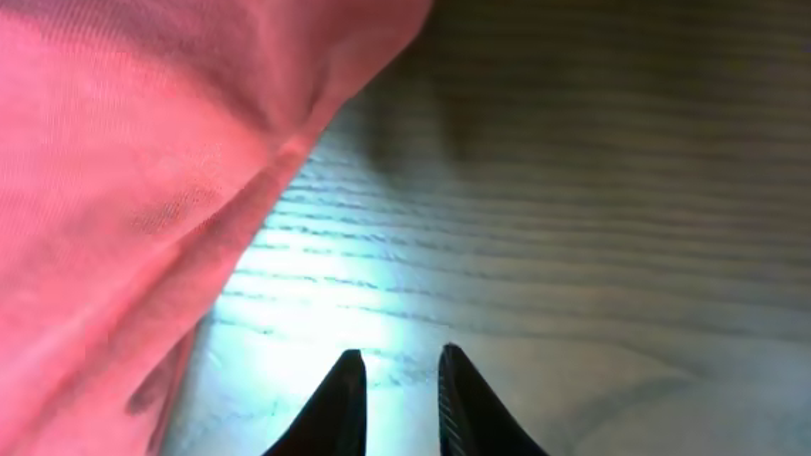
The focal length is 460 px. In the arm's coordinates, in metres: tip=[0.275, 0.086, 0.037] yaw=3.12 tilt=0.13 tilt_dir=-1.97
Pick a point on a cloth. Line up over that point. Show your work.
Cloth: at (155, 77)
Spot straight below the gripper: (391, 278)
Gap right in the picture ≈ -0.056 m
Gap up in the picture ≈ 0.060 m
Picture right, in the arm's axes = (cos(yaw), sin(yaw)) = (cos(3.12), sin(3.12)) = (-1.000, 0.022)
Picture up, in the arm's axes = (-sin(yaw), cos(yaw)) = (-0.022, -1.000)
Move = gap right × picture right + gap up × picture up = -0.056 × (-1.000, 0.022) + 0.060 × (-0.022, -1.000) = (0.055, -0.061) m
New position = tip + move = (0.275, 0.086) + (0.055, -0.061) = (0.330, 0.025) m
Length of the move = √(0.055² + (-0.061)²) = 0.082 m
Lined up before the move (within 0.02 m)? 0.082 ≥ 0.02, so no
